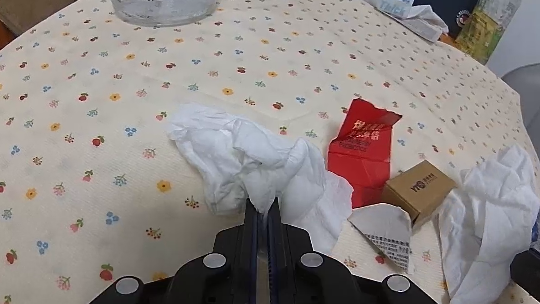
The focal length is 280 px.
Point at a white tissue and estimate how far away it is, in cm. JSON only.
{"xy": [242, 161], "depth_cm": 12.7}
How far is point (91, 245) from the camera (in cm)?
11.0
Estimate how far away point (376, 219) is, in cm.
13.4
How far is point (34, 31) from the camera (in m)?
0.205
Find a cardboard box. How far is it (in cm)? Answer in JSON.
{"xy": [419, 190], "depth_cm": 12.8}
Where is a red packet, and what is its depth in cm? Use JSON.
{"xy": [359, 155], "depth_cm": 17.0}
